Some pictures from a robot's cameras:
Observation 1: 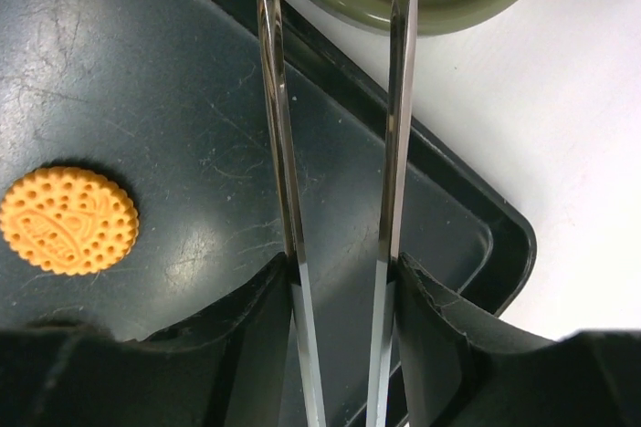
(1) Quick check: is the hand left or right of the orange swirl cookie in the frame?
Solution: Right
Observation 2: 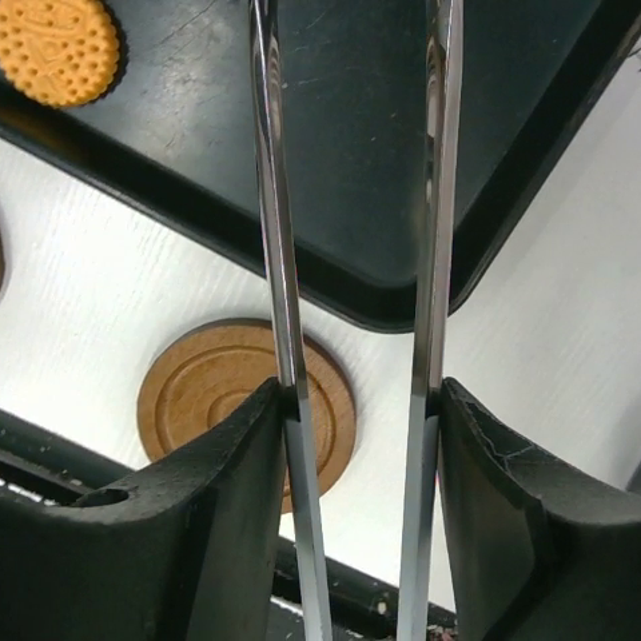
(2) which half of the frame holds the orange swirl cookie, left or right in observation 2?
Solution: Left
